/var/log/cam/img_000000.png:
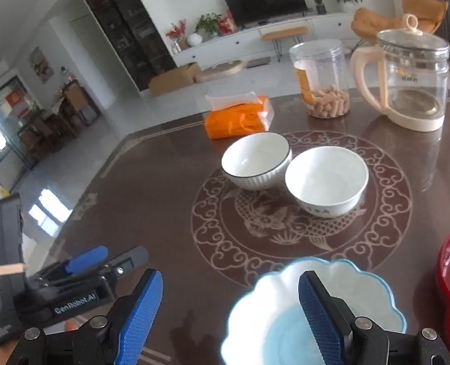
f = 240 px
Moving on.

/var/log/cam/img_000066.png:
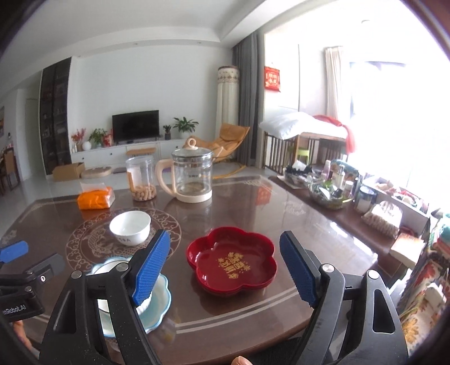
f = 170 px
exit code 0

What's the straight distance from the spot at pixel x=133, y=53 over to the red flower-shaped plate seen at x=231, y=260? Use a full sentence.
The real-world distance between the spot at pixel x=133, y=53 and the red flower-shaped plate seen at x=231, y=260 is approximately 338.5 centimetres.
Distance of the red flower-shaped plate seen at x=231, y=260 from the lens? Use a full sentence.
The red flower-shaped plate seen at x=231, y=260 is at a depth of 33.7 centimetres.
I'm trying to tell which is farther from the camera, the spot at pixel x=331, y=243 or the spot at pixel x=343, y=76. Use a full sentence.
Of the two, the spot at pixel x=331, y=243 and the spot at pixel x=343, y=76, the farther is the spot at pixel x=343, y=76.
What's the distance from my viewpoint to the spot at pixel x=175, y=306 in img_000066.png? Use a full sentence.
The camera sees the spot at pixel x=175, y=306 in img_000066.png at a depth of 24.2 centimetres.
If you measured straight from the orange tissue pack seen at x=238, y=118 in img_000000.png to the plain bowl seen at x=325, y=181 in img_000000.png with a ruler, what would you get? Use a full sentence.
From the orange tissue pack seen at x=238, y=118 in img_000000.png to the plain bowl seen at x=325, y=181 in img_000000.png it is 25.7 centimetres.
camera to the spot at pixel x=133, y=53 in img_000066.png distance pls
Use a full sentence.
From the lens, the spot at pixel x=133, y=53 in img_000066.png is about 205.7 centimetres away.
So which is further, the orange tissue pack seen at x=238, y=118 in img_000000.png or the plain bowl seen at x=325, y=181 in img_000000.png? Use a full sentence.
Measured from the camera, the farther of the orange tissue pack seen at x=238, y=118 in img_000000.png and the plain bowl seen at x=325, y=181 in img_000000.png is the orange tissue pack.
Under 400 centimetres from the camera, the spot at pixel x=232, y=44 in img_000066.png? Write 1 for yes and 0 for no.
1
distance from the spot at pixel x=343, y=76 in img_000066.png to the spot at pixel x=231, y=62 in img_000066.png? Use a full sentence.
The 3D distance between the spot at pixel x=343, y=76 in img_000066.png and the spot at pixel x=231, y=62 in img_000066.png comes to 210.3 centimetres.
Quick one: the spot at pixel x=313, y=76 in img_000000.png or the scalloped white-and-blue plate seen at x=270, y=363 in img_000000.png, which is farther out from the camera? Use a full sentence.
Ranking the scalloped white-and-blue plate seen at x=270, y=363 in img_000000.png and the spot at pixel x=313, y=76 in img_000000.png by depth, the farther comes out as the spot at pixel x=313, y=76 in img_000000.png.
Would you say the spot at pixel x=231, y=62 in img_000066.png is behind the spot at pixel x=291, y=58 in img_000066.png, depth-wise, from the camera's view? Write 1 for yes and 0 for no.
1
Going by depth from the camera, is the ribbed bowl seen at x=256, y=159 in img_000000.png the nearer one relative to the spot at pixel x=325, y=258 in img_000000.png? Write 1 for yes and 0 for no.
0
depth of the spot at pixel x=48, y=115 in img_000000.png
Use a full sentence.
The distance between the lens and the spot at pixel x=48, y=115 in img_000000.png is 351.0 centimetres.
